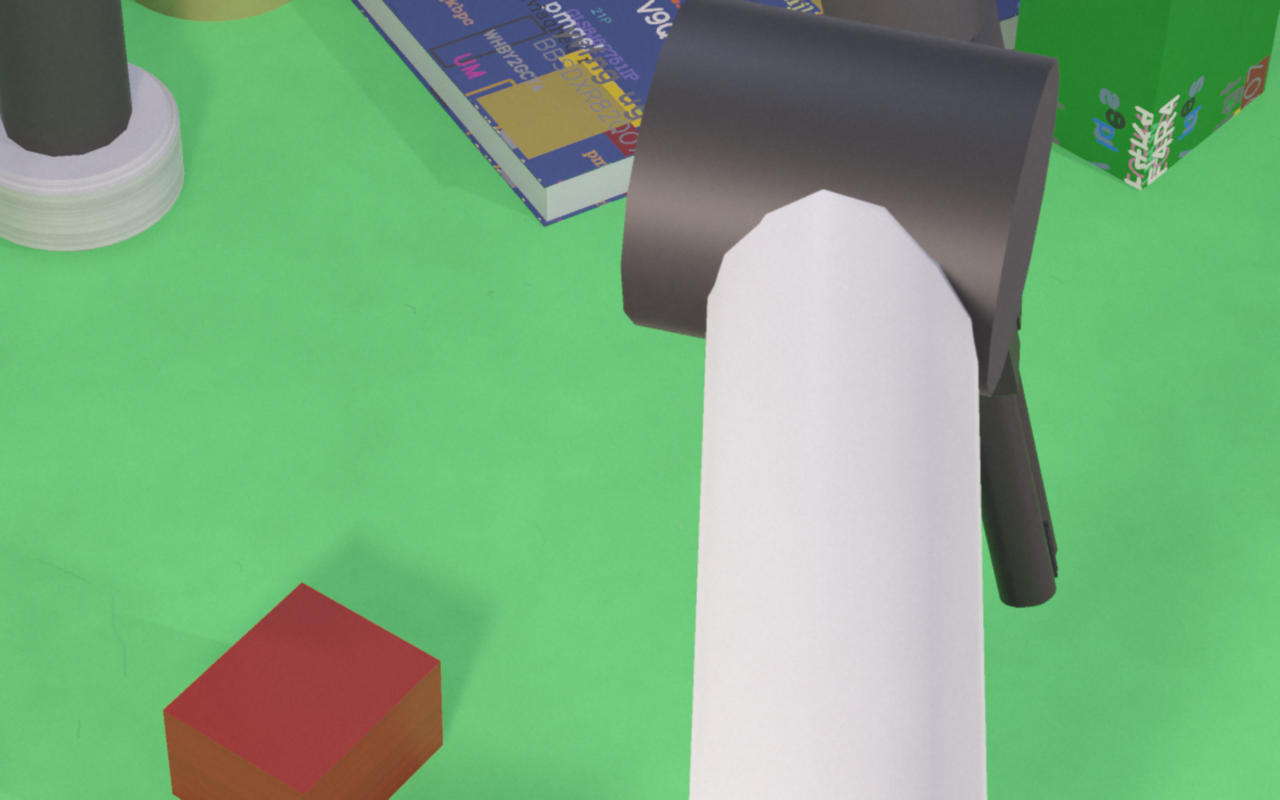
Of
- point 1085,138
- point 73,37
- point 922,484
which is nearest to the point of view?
point 922,484

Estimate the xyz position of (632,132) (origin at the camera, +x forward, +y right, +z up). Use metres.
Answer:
(1.315, -0.003, 0.101)

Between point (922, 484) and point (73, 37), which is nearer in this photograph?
point (922, 484)

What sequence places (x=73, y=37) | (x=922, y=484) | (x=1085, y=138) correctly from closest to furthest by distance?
(x=922, y=484) < (x=73, y=37) < (x=1085, y=138)

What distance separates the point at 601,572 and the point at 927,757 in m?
0.625

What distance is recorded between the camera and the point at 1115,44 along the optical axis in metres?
1.294

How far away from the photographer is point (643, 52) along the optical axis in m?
1.350

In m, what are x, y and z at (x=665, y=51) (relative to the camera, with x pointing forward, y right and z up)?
(0.630, 0.005, 0.063)

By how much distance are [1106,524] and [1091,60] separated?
0.203 meters

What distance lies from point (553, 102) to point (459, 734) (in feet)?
0.988

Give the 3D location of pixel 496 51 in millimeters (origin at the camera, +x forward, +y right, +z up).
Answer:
(1349, -56, 136)

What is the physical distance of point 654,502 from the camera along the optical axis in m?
1.203

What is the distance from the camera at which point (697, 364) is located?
1.253m

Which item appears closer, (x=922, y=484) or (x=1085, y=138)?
(x=922, y=484)

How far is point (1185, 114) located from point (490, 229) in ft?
0.882

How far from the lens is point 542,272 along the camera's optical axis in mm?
1287

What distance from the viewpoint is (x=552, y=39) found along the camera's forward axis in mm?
1355

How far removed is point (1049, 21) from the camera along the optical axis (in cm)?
131.2

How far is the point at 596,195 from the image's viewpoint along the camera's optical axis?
1.312 metres

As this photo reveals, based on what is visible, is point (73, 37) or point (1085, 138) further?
point (1085, 138)

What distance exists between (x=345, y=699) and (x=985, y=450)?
0.791 feet

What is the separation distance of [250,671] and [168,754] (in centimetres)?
3.7

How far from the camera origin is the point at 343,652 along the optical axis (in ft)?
3.594
